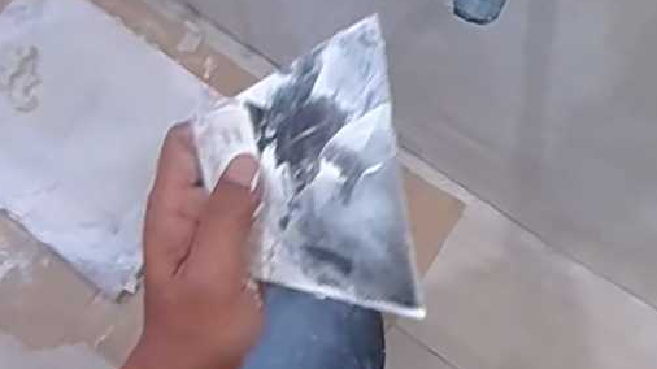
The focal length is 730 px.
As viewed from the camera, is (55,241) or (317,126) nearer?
(317,126)

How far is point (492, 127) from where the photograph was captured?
759 mm

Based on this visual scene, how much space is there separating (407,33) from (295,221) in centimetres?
37.3

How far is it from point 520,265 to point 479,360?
0.411 ft

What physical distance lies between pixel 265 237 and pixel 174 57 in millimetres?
686

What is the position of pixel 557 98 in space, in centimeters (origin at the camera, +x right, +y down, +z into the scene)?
(20.0, -7.6, 64.5)

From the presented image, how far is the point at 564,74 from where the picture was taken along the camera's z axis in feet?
2.013

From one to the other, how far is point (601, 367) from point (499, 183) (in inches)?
10.15

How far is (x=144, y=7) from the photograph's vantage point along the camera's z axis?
1.044 meters

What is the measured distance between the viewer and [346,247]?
1.175 feet

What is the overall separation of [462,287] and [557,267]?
0.389 ft

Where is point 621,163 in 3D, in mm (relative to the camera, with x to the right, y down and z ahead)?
(263, -19, 663)

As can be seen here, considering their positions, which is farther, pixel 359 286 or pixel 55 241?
pixel 55 241

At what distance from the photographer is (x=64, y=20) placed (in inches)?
39.49

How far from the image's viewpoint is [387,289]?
0.358m

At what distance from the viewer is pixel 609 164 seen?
2.203 ft

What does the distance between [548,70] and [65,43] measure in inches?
26.30

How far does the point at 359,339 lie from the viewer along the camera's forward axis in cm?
75.6

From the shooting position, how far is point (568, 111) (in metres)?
0.653

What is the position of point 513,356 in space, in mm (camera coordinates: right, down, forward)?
(222, 207, 887)

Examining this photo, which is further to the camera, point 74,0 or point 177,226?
point 74,0
